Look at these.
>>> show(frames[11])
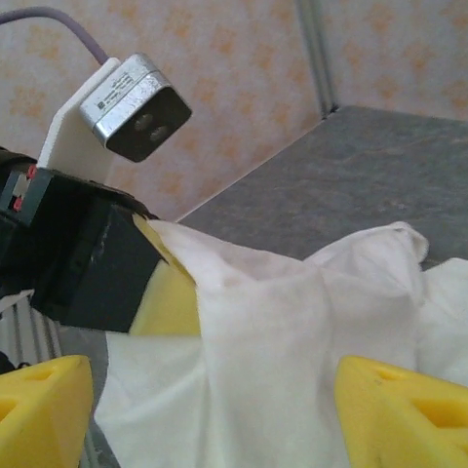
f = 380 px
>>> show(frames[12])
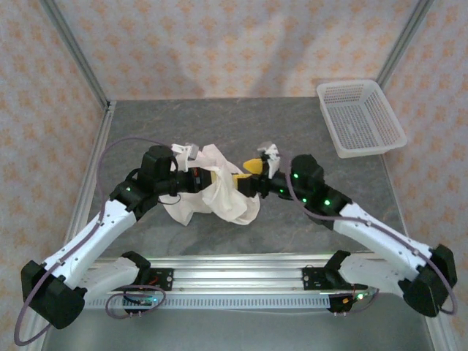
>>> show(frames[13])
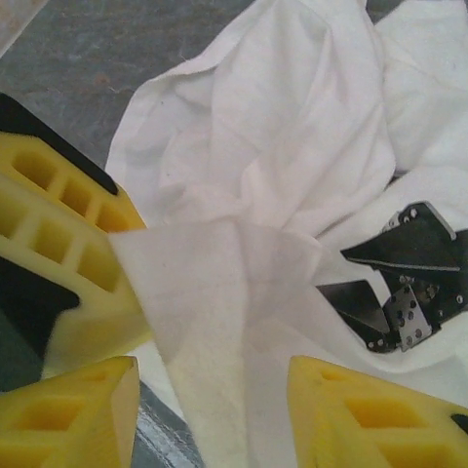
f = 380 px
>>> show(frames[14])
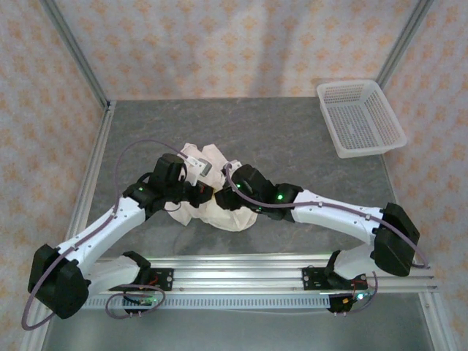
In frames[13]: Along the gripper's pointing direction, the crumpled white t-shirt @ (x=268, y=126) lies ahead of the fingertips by 18 centimeters.
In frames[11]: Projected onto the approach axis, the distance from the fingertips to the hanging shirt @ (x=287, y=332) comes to 5 centimeters.
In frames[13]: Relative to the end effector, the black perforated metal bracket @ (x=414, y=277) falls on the right.
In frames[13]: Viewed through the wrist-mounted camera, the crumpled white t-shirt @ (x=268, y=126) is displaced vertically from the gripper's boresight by 3 centimeters up.
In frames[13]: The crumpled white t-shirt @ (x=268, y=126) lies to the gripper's right.
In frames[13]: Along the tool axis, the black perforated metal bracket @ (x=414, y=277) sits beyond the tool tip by 8 centimeters.
